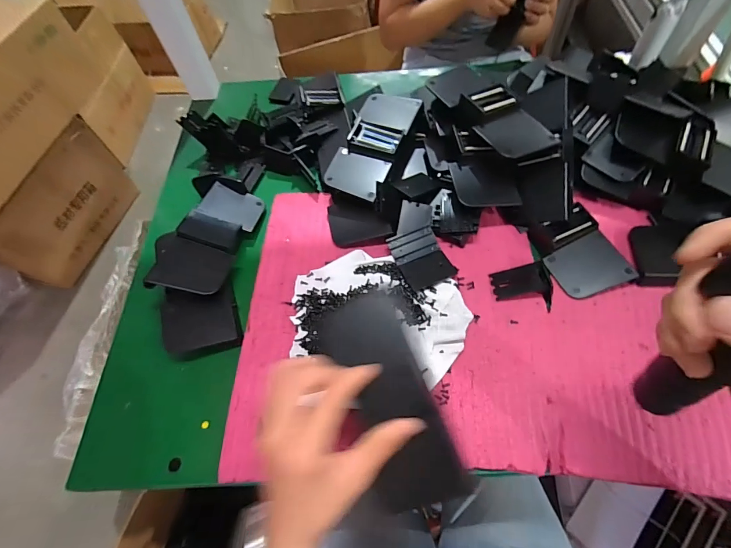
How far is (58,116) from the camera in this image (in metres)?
1.231

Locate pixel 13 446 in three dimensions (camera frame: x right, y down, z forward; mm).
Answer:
(-1087, 536, 1175)

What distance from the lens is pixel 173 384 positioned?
1.272 feet

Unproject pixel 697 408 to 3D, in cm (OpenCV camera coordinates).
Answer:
(30.4, 12.4, 32.0)

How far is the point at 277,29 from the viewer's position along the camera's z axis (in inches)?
54.58

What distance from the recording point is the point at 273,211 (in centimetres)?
48.3

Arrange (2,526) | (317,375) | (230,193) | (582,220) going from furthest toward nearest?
(2,526)
(230,193)
(582,220)
(317,375)

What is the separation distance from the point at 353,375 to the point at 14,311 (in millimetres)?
1701

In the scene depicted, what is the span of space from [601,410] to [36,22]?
61.21 inches

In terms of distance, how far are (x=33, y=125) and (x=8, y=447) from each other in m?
0.973

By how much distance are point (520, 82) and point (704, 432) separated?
16.85 inches

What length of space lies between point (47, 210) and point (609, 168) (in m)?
1.580

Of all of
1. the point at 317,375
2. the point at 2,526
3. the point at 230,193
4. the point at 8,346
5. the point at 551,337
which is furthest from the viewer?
the point at 8,346

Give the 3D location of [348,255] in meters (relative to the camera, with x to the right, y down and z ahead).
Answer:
(-0.019, -0.021, 0.432)

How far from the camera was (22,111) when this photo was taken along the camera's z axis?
1074 mm

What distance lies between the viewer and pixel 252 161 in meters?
0.529

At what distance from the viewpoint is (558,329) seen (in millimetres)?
369

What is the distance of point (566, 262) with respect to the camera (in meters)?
0.398

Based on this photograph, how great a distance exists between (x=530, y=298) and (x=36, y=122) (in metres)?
1.422

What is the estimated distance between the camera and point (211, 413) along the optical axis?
0.369m

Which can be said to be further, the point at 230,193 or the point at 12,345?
the point at 12,345

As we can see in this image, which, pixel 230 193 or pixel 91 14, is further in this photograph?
pixel 91 14

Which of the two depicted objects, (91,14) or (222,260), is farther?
(91,14)
